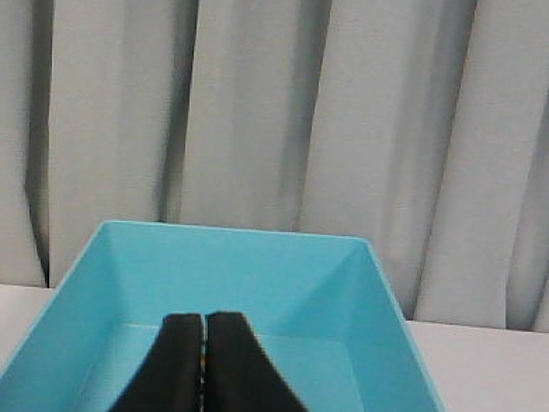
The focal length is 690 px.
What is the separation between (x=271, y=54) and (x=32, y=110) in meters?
0.229

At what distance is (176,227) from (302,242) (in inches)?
4.33

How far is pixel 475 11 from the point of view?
587 mm

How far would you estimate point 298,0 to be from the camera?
1.933 ft

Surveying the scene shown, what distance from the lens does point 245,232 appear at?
0.596m

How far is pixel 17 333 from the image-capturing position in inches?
23.40

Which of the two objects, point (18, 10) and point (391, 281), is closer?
point (18, 10)

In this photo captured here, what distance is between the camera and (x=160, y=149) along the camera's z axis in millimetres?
640

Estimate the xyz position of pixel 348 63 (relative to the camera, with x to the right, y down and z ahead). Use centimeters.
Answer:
(6.2, -11.9, 58.9)

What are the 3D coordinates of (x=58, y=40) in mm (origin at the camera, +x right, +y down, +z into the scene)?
(-189, -145, 589)

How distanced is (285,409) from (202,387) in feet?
0.055

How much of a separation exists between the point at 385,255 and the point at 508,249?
10.8 cm

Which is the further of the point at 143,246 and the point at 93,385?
the point at 143,246

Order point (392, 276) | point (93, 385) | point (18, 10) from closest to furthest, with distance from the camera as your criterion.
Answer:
point (93, 385) < point (18, 10) < point (392, 276)

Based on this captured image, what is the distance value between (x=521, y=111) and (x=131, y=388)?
22.64 inches

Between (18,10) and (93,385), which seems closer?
(93,385)

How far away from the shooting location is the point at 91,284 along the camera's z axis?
0.542m

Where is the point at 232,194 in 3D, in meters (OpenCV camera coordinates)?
(-0.039, -0.011, 0.648)

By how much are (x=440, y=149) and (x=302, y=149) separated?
4.84 inches

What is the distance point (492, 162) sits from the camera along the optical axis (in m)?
0.624

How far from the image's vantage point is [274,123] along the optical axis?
62.9 centimetres

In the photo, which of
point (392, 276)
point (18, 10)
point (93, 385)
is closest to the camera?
point (93, 385)

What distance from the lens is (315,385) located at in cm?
56.2
